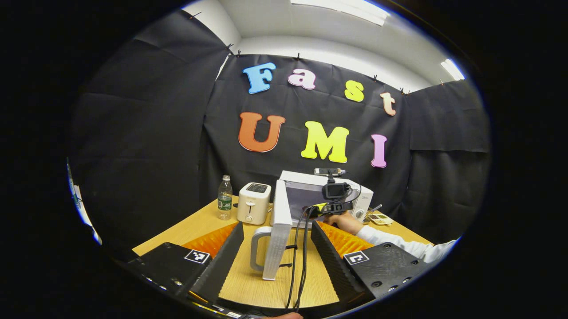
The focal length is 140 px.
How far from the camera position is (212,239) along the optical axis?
0.095 meters

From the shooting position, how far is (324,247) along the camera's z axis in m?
0.100

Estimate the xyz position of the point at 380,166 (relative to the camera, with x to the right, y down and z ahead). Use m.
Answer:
(0.760, 0.038, 0.902)

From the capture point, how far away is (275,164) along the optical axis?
92.0 cm

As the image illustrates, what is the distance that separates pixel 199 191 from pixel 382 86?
1.911 m

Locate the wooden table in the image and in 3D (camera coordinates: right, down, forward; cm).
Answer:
[199,224], at (-31.3, 27.2, 42.7)

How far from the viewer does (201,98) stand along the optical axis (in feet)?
2.548

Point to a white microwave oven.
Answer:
(308, 178)

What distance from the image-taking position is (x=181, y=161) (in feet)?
2.453

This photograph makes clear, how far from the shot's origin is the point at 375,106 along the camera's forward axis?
90.7 cm

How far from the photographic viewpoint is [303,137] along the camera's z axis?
0.919 metres

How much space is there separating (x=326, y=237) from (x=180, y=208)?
40.71 inches

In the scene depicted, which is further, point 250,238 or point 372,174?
point 372,174

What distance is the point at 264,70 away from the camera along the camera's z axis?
0.864 metres

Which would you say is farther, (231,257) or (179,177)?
(179,177)

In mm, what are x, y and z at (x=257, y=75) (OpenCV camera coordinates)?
(-185, -742, 866)

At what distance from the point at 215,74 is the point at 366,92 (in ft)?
4.054

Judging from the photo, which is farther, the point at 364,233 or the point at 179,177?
the point at 179,177

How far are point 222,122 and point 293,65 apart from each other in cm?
75.1
